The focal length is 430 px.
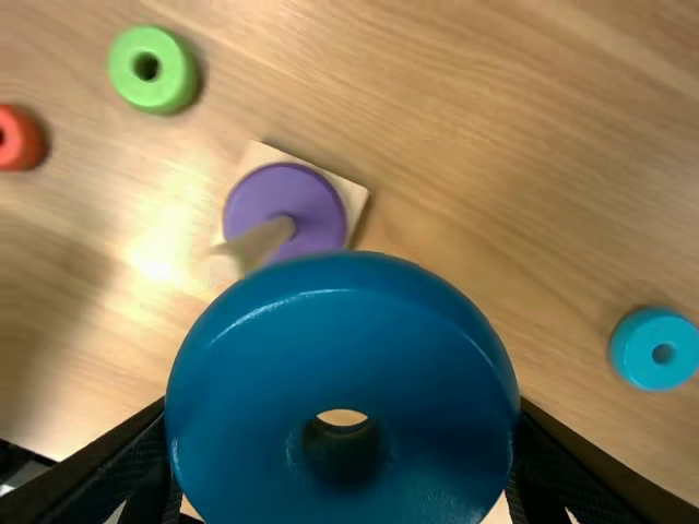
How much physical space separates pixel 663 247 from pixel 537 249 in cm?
9.4

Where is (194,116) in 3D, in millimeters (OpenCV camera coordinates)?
(-100, -100, 286)

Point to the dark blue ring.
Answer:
(252, 349)

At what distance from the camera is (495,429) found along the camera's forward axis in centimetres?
7.7

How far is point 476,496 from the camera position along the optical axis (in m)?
0.079

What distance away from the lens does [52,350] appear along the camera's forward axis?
315 millimetres

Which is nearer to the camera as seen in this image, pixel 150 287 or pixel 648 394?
pixel 150 287

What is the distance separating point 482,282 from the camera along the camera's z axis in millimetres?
311

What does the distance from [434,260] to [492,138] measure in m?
0.093

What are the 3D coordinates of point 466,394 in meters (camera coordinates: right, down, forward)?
(0.022, 0.023, 0.074)

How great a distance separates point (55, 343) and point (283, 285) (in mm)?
323

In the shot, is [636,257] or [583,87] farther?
[636,257]

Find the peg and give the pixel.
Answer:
(257, 243)

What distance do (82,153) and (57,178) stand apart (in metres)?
0.026

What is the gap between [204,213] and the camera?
298mm

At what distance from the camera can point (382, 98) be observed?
0.936 feet

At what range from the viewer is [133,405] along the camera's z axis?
1.066ft

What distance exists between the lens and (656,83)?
0.938ft

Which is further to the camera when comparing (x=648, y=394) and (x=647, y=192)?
(x=648, y=394)
